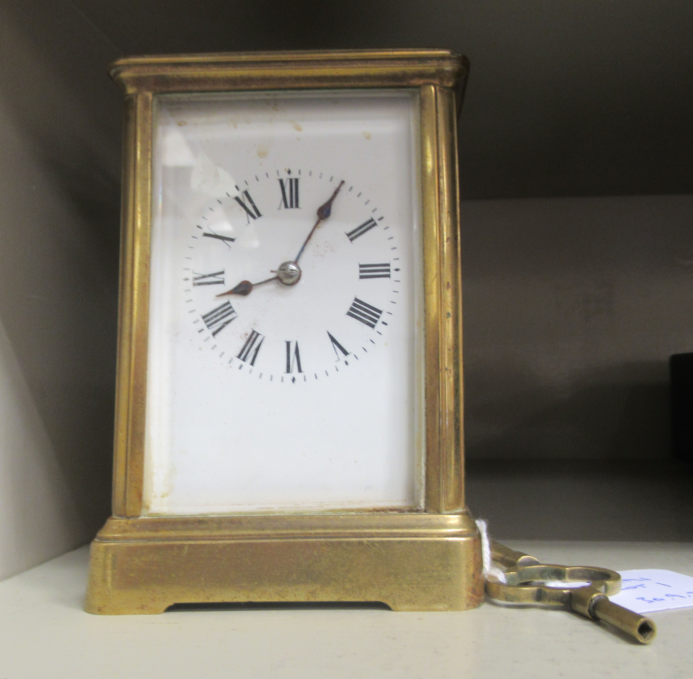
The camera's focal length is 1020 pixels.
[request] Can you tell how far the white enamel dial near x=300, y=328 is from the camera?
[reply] 21.6 centimetres
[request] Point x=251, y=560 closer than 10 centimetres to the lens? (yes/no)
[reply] No
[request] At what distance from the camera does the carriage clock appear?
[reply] 21.6 centimetres
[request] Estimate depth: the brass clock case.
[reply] 20.3 centimetres
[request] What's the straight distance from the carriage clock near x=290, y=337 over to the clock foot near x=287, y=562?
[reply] 4.7 centimetres
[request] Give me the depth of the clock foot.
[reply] 20.2 centimetres
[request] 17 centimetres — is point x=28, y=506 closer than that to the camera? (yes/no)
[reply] No
